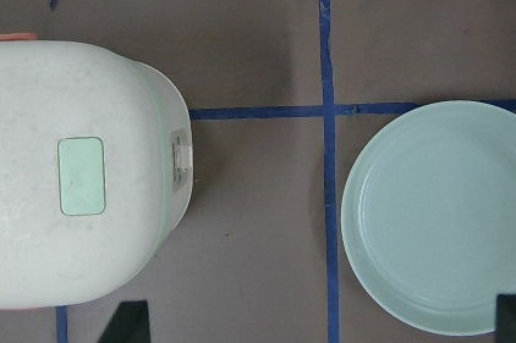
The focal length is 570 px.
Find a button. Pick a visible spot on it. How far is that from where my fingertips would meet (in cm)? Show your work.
Where the fingertips would meet: at (318, 308), depth ≈ 16.0 cm
Button: at (82, 164), depth ≈ 32.8 cm
Ahead = object depth - fingertip depth = 32.8 - 16.0 = 16.8 cm
Right of the fingertips ≈ -12.4 cm
Down from the fingertips ≈ -2.3 cm
Distance = √(ahead² + right² + down²) = √(16.8² + (-12.4)² + (-2.3)²) = 21.0 cm
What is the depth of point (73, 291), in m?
0.336
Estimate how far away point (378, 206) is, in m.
0.496
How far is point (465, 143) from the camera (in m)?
0.497
